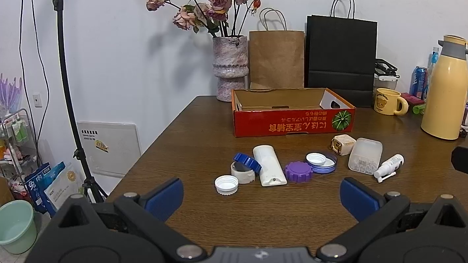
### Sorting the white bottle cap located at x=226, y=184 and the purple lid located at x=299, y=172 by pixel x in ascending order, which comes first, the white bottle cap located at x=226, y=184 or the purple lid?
The white bottle cap.

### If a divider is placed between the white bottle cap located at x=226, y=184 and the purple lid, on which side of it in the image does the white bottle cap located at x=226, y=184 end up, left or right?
Left.

